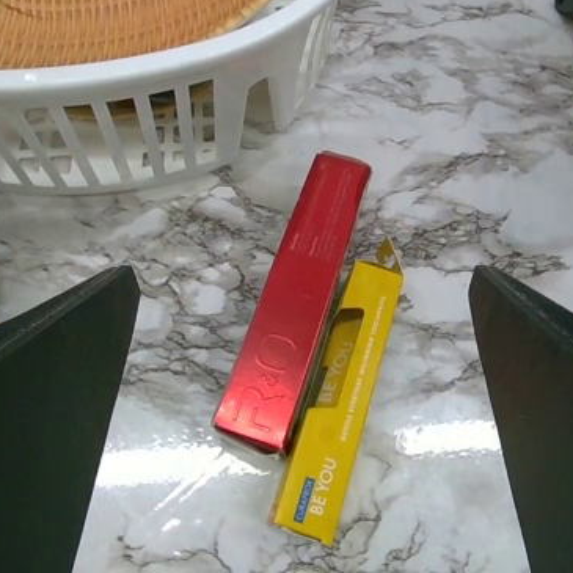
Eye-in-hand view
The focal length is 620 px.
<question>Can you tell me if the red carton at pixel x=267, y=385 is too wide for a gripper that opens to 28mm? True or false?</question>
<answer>true</answer>
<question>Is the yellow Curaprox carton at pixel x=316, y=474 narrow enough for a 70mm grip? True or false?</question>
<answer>true</answer>
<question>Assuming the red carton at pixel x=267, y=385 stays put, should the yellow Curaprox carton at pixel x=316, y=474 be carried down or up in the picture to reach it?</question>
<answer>up</answer>
